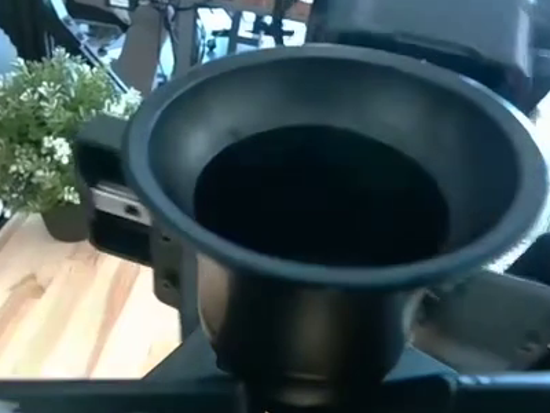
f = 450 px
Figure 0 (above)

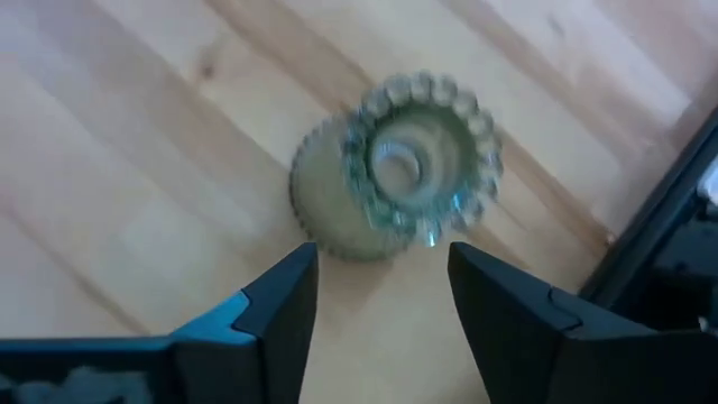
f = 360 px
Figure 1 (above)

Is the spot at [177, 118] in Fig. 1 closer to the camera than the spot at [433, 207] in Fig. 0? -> no
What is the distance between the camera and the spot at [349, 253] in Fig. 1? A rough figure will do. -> approximately 17 centimetres
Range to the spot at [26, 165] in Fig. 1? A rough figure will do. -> approximately 16 centimetres
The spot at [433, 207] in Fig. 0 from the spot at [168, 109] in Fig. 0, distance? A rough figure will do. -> approximately 5 centimetres
